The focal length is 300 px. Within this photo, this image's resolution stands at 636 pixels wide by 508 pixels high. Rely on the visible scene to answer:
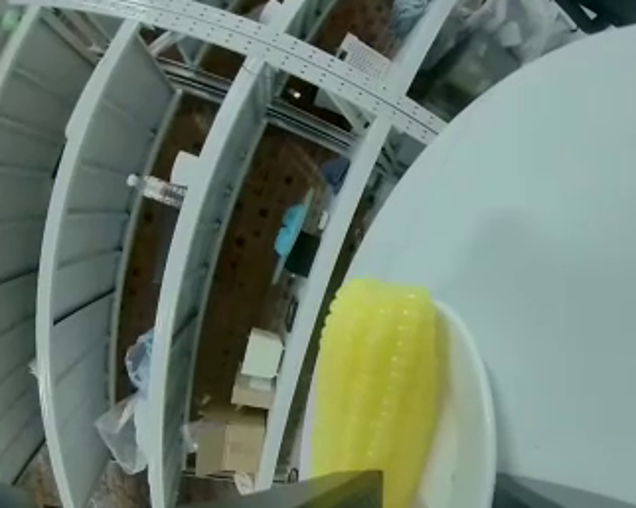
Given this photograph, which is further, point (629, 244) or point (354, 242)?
point (354, 242)

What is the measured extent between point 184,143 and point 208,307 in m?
0.739

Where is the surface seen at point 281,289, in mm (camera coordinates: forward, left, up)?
(1531, 182, -170)

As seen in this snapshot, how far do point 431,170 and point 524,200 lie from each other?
0.123 metres

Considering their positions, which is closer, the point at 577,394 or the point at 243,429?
the point at 577,394

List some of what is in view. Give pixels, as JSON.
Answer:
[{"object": "corn cob", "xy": [380, 372]}]

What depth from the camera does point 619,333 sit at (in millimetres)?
55

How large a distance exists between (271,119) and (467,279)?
1.388 meters

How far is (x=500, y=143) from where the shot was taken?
15.2 cm

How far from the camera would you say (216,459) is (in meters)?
0.967

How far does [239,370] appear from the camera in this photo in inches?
41.39

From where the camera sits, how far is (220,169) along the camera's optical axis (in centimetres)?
94.6

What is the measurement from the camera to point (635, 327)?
0.168ft

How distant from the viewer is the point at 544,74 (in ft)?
0.430

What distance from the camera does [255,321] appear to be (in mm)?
1528

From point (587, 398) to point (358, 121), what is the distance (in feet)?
3.737

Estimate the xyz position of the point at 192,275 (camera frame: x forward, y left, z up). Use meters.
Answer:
(1.105, 0.442, -0.064)

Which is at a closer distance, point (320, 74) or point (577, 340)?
point (577, 340)
